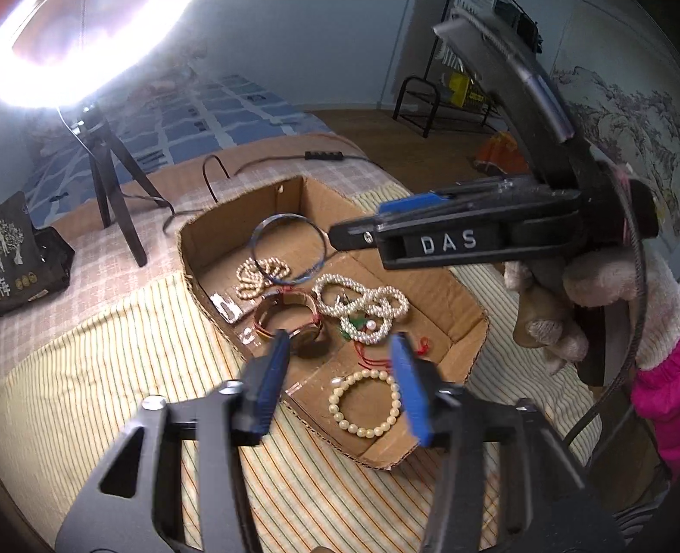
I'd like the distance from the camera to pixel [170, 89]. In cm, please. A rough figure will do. About 63 centimetres from the camera.
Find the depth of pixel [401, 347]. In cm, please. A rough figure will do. It's 10 centimetres away.
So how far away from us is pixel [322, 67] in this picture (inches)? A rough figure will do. Its depth is about 52 inches.
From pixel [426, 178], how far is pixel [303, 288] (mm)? Approximately 1111 millimetres.
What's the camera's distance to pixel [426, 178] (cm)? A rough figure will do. Maybe 116 centimetres.
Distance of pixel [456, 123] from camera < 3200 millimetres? yes
